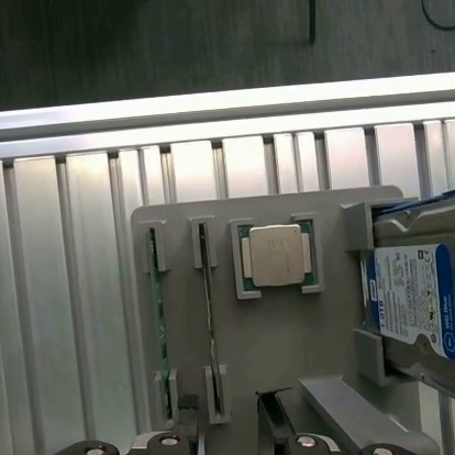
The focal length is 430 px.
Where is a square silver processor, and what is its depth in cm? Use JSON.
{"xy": [275, 247], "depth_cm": 31.2}
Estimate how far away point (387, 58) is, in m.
1.207
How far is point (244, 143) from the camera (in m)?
0.333
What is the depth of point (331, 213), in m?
0.329
